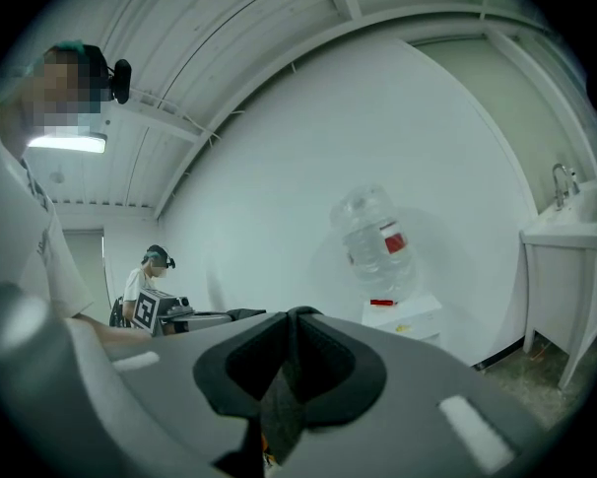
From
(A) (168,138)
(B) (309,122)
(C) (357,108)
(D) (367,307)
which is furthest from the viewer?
(A) (168,138)

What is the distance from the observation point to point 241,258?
3.846 ft

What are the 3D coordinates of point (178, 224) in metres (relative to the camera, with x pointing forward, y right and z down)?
(1.795, -1.730, -0.216)

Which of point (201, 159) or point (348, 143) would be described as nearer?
point (348, 143)

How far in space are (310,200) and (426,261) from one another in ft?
2.35

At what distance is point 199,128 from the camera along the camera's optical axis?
3.944 ft

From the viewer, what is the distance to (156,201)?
1.94m

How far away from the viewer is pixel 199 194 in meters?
1.50

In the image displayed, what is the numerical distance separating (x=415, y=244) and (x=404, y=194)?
259 mm

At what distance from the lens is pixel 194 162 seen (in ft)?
5.22

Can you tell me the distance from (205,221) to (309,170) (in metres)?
1.22

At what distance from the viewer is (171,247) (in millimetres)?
1959

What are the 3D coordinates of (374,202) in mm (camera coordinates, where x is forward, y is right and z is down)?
(501, 277, -132)

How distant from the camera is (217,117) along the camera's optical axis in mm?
1103

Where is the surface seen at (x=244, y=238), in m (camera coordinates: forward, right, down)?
(1.150, -0.430, -0.008)

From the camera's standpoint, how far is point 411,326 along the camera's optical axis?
39.1 centimetres

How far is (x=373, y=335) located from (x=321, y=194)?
85.6 centimetres

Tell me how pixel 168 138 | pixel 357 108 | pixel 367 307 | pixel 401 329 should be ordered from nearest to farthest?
1. pixel 401 329
2. pixel 367 307
3. pixel 357 108
4. pixel 168 138

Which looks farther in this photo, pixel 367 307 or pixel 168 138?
pixel 168 138

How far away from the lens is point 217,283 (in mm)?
1348

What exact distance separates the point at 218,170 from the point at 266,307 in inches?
54.40

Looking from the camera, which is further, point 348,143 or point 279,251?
point 279,251

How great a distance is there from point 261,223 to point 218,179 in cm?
76.2
